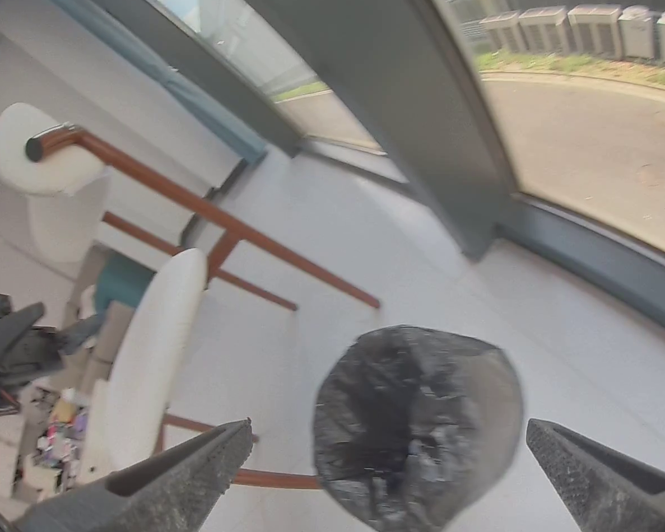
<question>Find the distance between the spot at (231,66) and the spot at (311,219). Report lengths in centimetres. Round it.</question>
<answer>I'd say 100 cm.</answer>
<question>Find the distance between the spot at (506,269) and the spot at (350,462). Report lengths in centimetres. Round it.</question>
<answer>I'd say 44 cm.</answer>
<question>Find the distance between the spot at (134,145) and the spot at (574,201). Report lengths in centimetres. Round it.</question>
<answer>I'd say 296 cm.</answer>
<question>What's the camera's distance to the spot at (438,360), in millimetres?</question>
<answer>Close to 279 mm.</answer>
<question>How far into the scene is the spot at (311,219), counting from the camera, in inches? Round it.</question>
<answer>Close to 46 in.</answer>
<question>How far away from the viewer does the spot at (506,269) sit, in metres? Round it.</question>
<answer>The camera is 0.50 m from the spot at (506,269).</answer>
